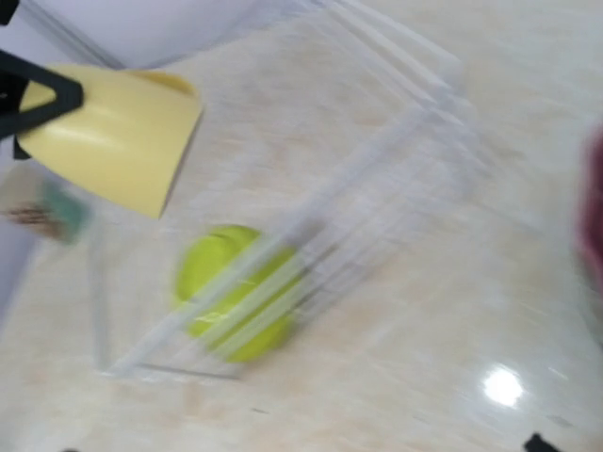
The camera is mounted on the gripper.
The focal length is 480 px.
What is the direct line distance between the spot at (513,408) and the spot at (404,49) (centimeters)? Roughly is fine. My estimate is 35 cm.
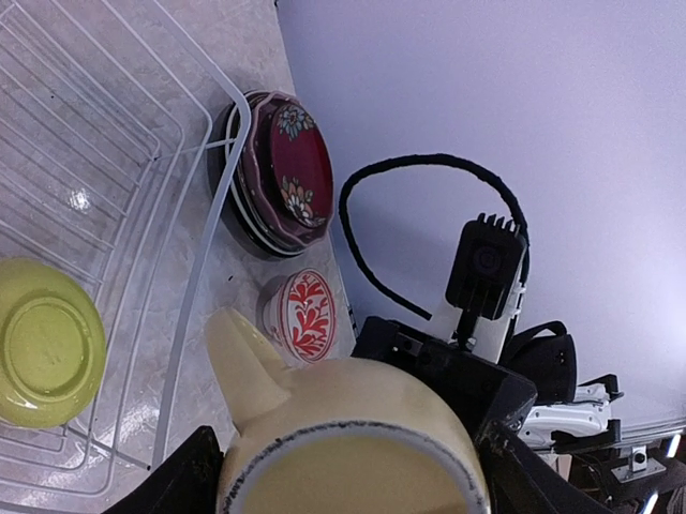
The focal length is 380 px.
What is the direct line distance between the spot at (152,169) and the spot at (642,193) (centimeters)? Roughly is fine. My estimate is 70 cm.
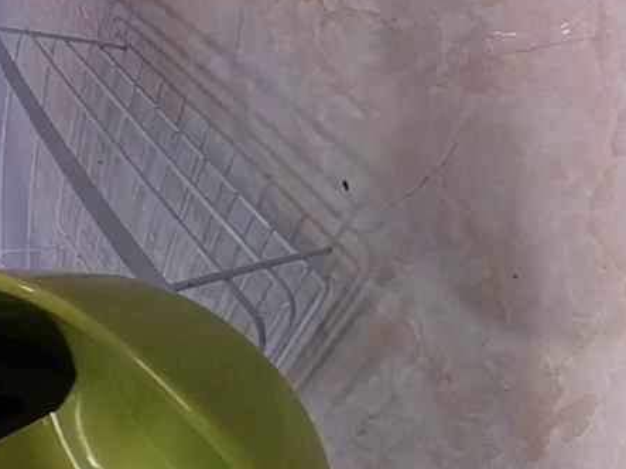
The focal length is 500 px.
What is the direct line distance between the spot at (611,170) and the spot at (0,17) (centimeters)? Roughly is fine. My estimate is 72 cm.
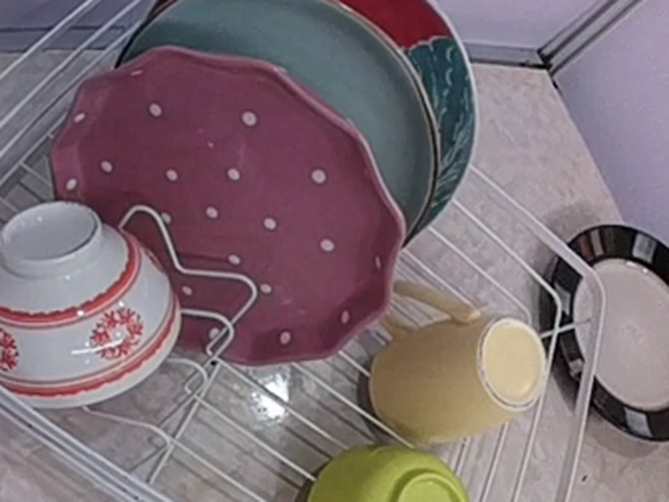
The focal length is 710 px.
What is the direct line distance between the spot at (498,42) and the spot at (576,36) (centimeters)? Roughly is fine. My estimate is 13 cm.
